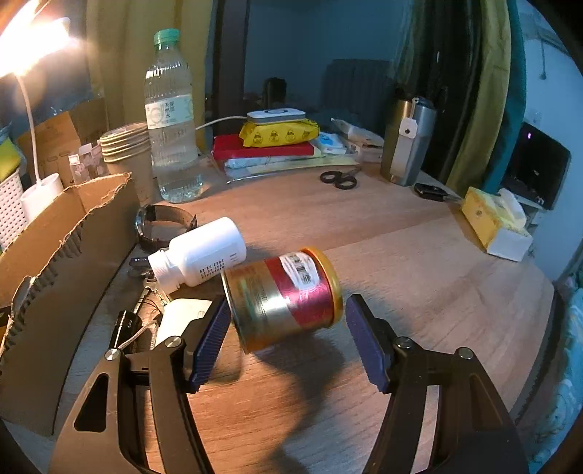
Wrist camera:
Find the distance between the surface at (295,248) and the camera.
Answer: Around 22 centimeters.
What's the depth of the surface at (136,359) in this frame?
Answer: Around 6 centimeters.
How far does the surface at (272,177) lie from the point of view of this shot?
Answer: Around 34 centimeters.
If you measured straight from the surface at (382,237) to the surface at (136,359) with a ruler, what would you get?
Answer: Around 24 centimeters.
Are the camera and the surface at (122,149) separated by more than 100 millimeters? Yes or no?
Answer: Yes.
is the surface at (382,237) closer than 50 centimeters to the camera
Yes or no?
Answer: Yes.
